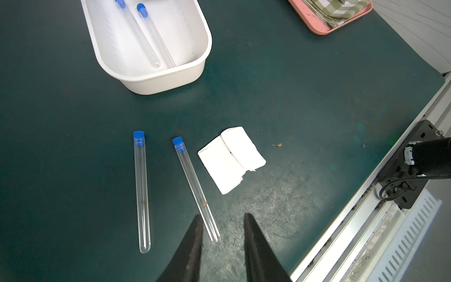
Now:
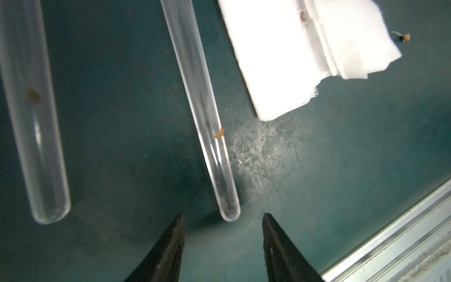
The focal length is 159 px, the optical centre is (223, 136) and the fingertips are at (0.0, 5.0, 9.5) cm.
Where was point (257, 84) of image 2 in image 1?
[218, 180]
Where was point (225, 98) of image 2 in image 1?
[206, 188]
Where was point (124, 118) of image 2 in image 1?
[170, 204]
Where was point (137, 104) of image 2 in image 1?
[174, 198]
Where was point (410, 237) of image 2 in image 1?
[338, 245]
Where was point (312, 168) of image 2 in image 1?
[254, 212]
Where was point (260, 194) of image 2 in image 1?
[231, 230]
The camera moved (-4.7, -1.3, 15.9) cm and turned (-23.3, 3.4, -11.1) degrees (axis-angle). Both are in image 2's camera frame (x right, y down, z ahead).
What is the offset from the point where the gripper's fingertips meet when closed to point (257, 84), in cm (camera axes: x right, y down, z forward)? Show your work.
Same point in image 1: (218, 180)
Lens distortion: small
Without the rotation = (218, 180) rotated by (23.3, -3.4, 11.1) degrees = (207, 112)
Parallax in x = 207 - 257 = -50 px
Pixels from centre = 207 - 223 = -16 px
Depth = (focal length * move right - pixels from centre * move ahead) / parallax = (159 * (-4.7) - (-16) * 15.9) / (-50) = (-747.3 - (-254.4)) / (-50) = -492.9 / (-50) = 9.9 cm
Right of the camera ≈ 2.2 cm
Down from the camera ≈ -3.0 cm
From the fingertips = (right, down, depth) - fingertips = (2.2, -3.0, 9.9) - (0.0, 5.0, 9.5) = (2.2, -8.0, 0.4) cm
Between the fingers? no
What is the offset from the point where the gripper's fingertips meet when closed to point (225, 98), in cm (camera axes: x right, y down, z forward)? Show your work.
Same point in image 1: (206, 188)
Lens distortion: small
Without the rotation = (206, 188) rotated by (23.3, -3.4, 11.1) degrees = (194, 117)
Parallax in x = 194 - 225 = -31 px
Pixels from centre = 194 - 223 = -29 px
Depth = (focal length * move right - pixels from centre * move ahead) / parallax = (159 * (-4.7) - (-29) * 15.9) / (-31) = (-747.3 - (-461.1)) / (-31) = -286.2 / (-31) = 9.2 cm
Right of the camera = (x - centre x) * depth / focal length = (225 - 223) * 9.2 / 159 = 0.1 cm
Down from the camera = (y - centre y) * depth / focal length = (98 - 136) * 9.2 / 159 = -2.2 cm
From the fingertips = (right, down, depth) - fingertips = (0.1, -2.2, 9.2) - (0.0, 5.0, 9.5) = (0.1, -7.2, -0.3) cm
Between the fingers? no
